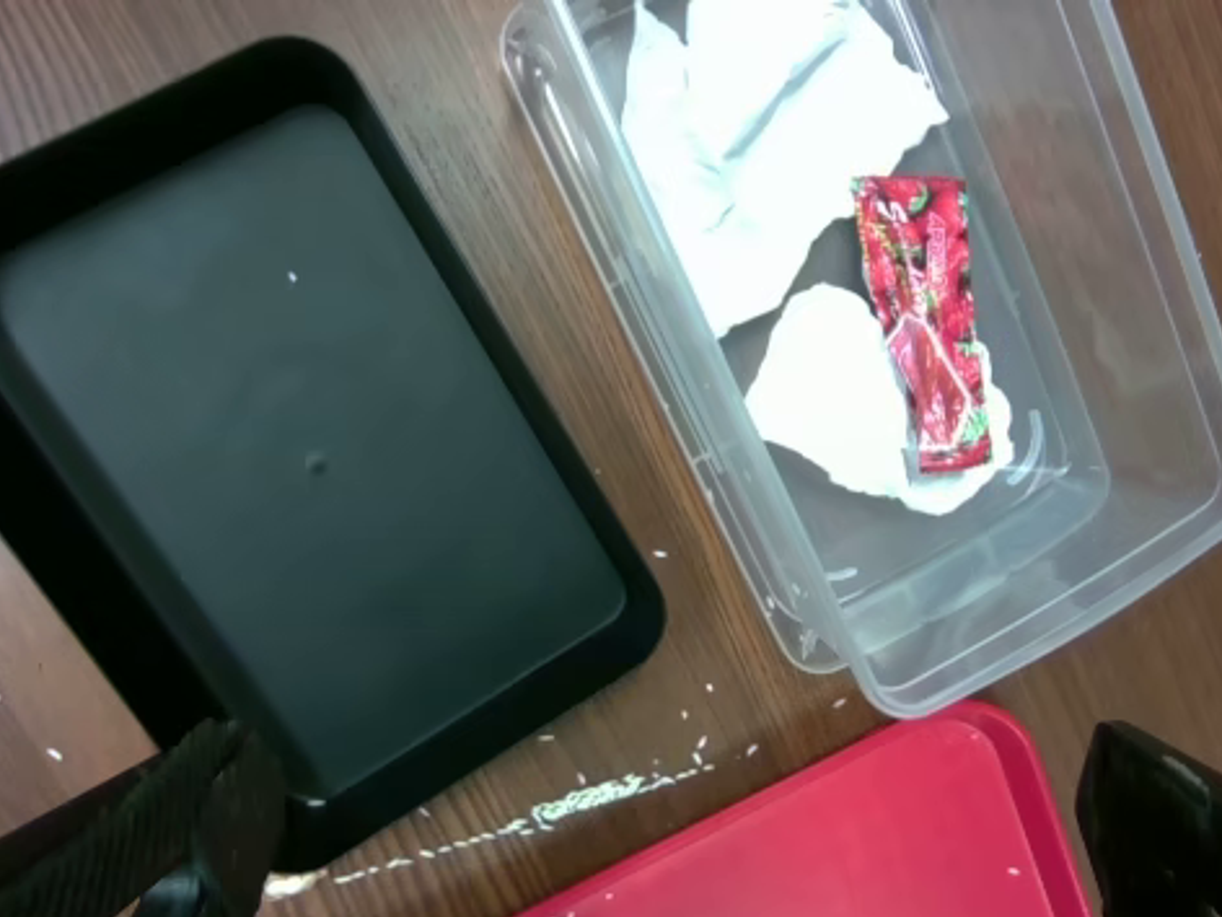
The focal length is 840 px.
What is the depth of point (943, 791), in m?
0.417
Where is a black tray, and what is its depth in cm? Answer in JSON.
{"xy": [174, 325], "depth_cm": 32.8}
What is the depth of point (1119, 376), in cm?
37.8
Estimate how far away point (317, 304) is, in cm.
34.0
